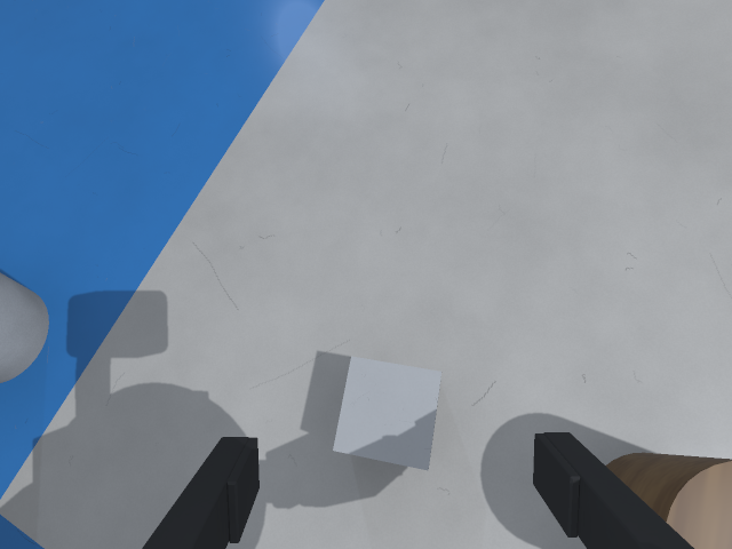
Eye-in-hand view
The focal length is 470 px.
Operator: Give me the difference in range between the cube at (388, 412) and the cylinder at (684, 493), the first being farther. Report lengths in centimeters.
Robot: 5 centimeters
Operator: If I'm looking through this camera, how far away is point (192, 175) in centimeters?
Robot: 28 centimeters
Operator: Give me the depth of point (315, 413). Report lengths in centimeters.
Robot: 22 centimeters
